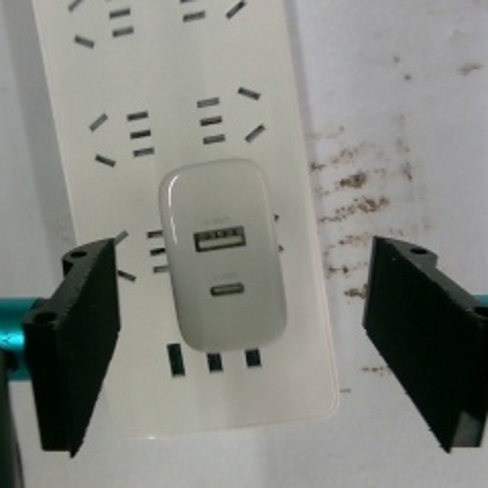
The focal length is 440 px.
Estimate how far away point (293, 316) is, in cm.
15.7
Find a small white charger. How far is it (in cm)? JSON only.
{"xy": [224, 253], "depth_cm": 14.3}
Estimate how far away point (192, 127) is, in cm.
15.5
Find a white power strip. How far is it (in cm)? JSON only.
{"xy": [102, 133], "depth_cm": 15.8}
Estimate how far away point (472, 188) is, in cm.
17.4
